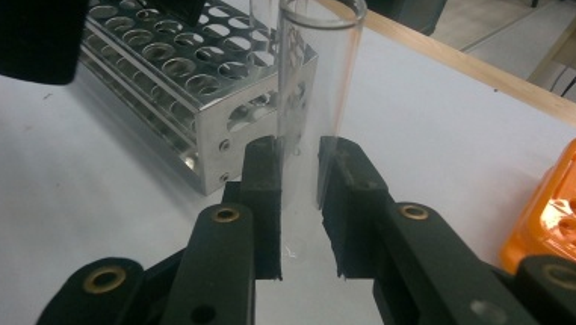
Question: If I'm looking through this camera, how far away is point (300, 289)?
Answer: 0.19 m

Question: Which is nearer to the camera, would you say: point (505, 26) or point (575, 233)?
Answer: point (575, 233)

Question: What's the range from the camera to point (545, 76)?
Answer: 1.31 m

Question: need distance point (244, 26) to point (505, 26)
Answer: 2.78 m

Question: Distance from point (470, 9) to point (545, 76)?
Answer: 1.52 m

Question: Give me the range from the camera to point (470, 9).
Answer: 2.53 m

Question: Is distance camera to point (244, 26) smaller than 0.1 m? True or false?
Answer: false

